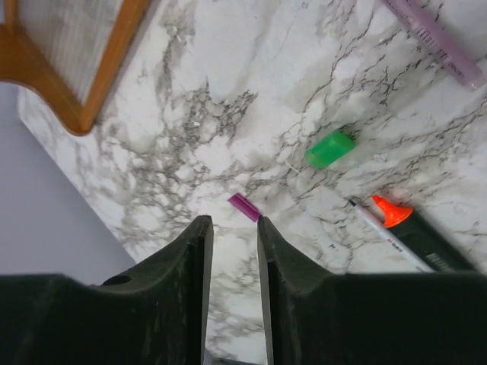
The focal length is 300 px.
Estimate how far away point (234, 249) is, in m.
0.42
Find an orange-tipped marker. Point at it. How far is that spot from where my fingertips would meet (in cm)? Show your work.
Where the fingertips would meet: at (234, 223), depth ≈ 14.9 cm
Orange-tipped marker: at (396, 214), depth ≈ 23.2 cm
Ahead = object depth - fingertip depth = 23.2 - 14.9 = 8.3 cm
Right of the fingertips ≈ 12.4 cm
Down from the fingertips ≈ 0.4 cm
Distance = sqrt(ahead^2 + right^2 + down^2) = sqrt(8.3^2 + 12.4^2 + 0.4^2) = 14.9 cm
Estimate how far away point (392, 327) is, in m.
0.03
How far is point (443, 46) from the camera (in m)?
0.17
